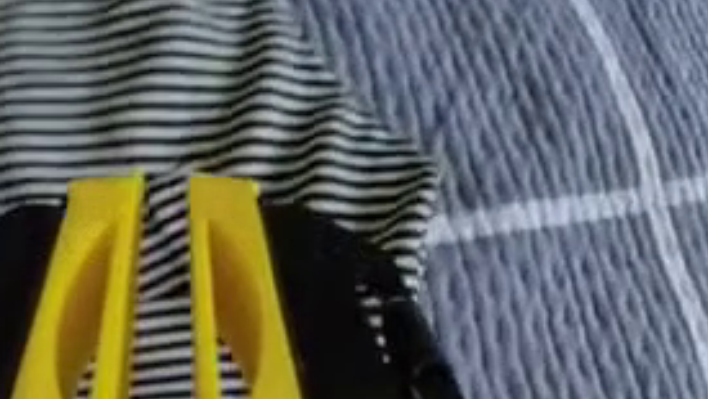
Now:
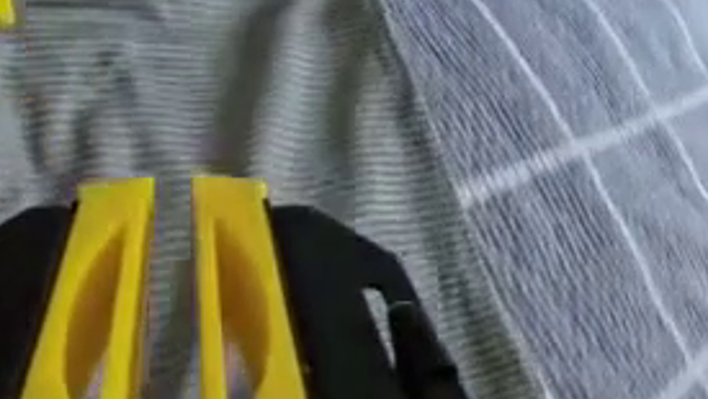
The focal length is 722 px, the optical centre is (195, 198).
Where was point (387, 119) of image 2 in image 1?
out of view
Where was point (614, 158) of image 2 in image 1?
out of view
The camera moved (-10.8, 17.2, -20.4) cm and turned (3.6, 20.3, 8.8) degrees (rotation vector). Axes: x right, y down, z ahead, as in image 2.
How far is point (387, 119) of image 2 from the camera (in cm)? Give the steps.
In image 1: out of view, so can't triangulate
Estimated depth ~ 37.1 cm
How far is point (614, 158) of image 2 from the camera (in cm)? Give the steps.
In image 1: out of view, so can't triangulate
Estimated depth ~ 46.9 cm
